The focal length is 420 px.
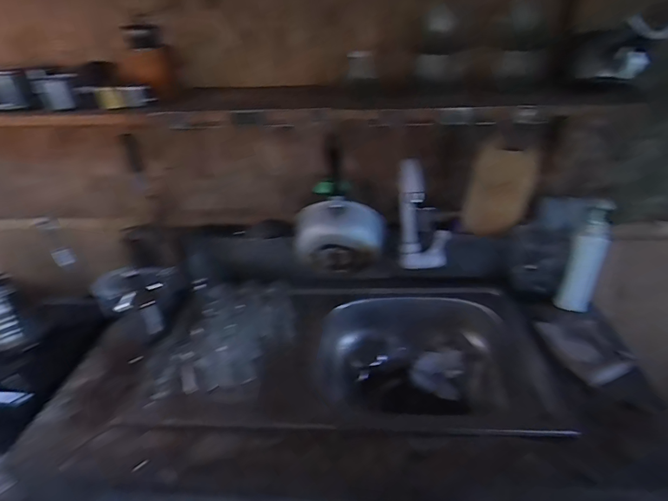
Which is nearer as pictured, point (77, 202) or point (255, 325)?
point (255, 325)

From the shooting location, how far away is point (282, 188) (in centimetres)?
101.3

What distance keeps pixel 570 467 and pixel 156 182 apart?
1.03m

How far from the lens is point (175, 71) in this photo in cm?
96.4

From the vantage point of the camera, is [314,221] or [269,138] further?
[269,138]

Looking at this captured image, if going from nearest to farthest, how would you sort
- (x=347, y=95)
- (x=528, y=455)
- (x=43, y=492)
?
(x=528, y=455) < (x=43, y=492) < (x=347, y=95)

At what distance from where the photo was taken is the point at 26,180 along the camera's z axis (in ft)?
3.47

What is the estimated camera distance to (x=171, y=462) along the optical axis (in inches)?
26.66

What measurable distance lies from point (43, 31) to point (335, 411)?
103.3cm

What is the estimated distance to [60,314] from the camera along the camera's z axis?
3.353ft

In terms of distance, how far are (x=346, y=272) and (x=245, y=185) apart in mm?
338

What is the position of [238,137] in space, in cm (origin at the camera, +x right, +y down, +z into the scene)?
(-22.8, -26.9, 99.2)

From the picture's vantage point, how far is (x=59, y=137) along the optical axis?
1.03m

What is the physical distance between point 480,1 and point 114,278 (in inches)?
39.22

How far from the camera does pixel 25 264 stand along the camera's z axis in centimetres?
124.1

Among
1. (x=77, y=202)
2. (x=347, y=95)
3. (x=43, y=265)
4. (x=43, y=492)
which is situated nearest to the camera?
(x=43, y=492)

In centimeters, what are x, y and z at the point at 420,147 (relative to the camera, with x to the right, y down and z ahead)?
(18.5, -22.0, 88.7)

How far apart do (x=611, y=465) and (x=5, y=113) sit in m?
1.24

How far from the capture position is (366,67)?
0.80 meters

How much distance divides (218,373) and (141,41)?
2.281 feet

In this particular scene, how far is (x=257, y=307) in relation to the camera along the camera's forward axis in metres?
0.90

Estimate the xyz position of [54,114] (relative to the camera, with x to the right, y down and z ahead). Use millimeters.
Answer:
(-577, -281, 859)
